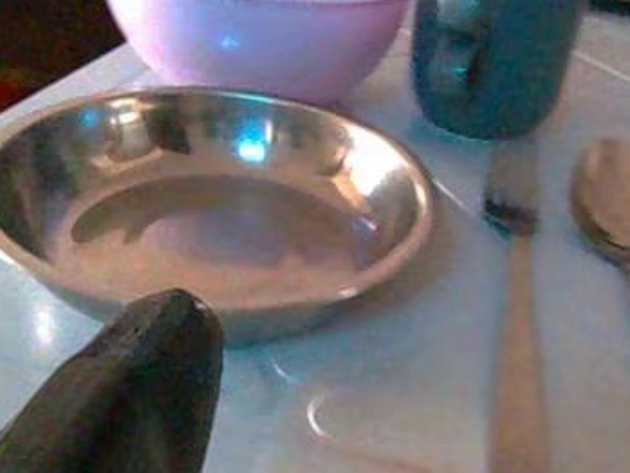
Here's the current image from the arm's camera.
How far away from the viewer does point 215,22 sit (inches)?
around 11.8 in

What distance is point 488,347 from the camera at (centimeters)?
around 21.5 cm

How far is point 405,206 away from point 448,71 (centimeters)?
around 10.3 cm

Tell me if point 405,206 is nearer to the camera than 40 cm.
yes

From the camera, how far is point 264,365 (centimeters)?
around 20.2 cm

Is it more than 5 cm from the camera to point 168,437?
yes

